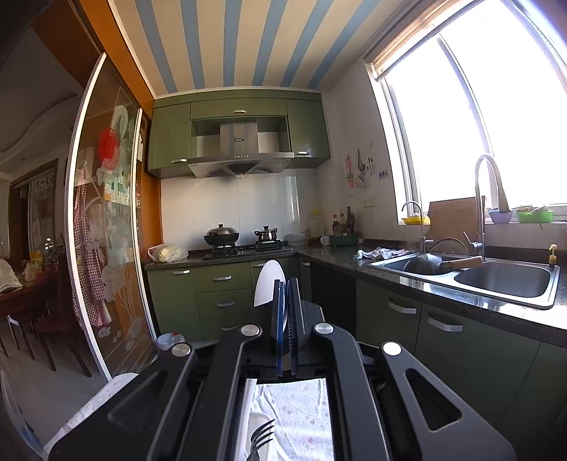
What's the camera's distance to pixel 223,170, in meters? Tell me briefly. Pixel 223,170 has a depth from the camera of 1.992 meters.
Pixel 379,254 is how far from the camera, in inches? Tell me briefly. Seen from the camera, pixel 379,254 lies at a depth of 40.9 inches.
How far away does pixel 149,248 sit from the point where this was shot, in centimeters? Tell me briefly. From the lens, pixel 149,248 is about 162.5 centimeters away.
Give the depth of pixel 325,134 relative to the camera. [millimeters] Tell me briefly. In this image, the depth of pixel 325,134 is roughly 2017 millimeters.
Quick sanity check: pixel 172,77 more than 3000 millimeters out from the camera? no
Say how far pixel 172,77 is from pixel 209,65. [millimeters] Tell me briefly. Pixel 172,77 and pixel 209,65 are 362 millimeters apart.
